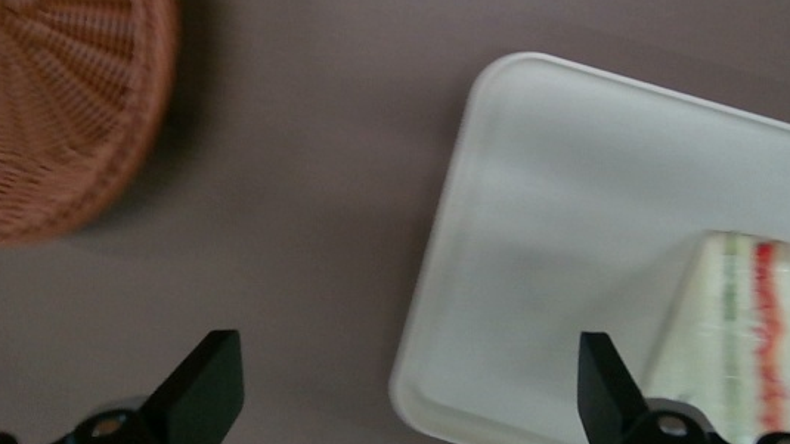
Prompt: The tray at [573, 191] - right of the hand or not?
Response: yes

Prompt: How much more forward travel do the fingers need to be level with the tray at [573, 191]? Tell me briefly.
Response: To be level with the tray at [573, 191], the gripper must still advance 18.2 centimeters.

